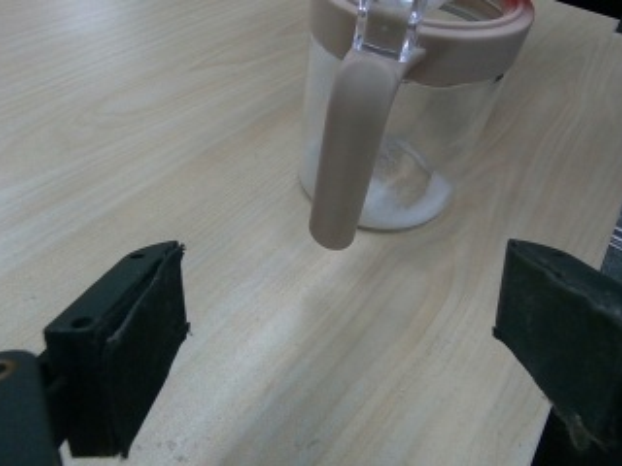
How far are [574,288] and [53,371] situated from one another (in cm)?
8.7

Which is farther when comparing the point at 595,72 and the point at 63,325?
the point at 595,72

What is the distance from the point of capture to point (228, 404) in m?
0.14

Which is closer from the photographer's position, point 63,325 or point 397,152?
point 63,325

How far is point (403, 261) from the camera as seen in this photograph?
189 millimetres

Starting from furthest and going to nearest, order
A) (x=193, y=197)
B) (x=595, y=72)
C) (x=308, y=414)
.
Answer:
1. (x=595, y=72)
2. (x=193, y=197)
3. (x=308, y=414)

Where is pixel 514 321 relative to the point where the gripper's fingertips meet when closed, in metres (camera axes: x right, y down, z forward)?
(0.035, 0.012, -0.022)

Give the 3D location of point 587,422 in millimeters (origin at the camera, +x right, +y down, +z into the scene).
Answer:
(47, 32, 71)

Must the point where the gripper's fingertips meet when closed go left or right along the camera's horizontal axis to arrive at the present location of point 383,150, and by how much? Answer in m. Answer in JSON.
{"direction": "right", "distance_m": 0.019}

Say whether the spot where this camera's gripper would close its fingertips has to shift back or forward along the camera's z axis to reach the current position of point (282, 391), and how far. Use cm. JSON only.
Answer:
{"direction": "forward", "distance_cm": 3.2}

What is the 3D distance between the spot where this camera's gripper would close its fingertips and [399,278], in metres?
0.08

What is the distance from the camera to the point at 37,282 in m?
0.17

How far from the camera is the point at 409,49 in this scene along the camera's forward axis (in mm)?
123

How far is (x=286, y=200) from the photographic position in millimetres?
208

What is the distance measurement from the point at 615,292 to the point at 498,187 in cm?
16.8

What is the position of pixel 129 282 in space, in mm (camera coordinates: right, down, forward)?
(-33, 9, 76)

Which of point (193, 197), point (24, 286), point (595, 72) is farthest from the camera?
point (595, 72)

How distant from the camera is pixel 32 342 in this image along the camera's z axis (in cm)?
14.9

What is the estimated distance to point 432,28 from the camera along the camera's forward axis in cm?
12.8

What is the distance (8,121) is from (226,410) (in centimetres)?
20.5

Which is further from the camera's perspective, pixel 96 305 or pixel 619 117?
pixel 619 117

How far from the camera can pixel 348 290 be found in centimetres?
17.6

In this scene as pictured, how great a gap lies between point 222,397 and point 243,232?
0.247 ft

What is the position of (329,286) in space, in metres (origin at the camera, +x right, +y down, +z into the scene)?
(0.008, 0.022, 0.177)

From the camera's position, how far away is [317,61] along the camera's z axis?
0.16 meters

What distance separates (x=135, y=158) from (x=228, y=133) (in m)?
0.05

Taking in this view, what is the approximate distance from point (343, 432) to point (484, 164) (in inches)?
6.78
